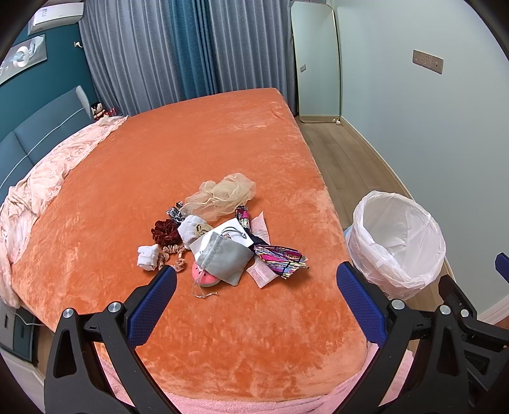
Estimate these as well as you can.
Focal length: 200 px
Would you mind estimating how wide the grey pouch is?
8.1 centimetres
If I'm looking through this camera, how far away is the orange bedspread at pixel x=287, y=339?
26.0 centimetres
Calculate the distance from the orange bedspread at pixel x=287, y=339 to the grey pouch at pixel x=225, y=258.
17.9 centimetres
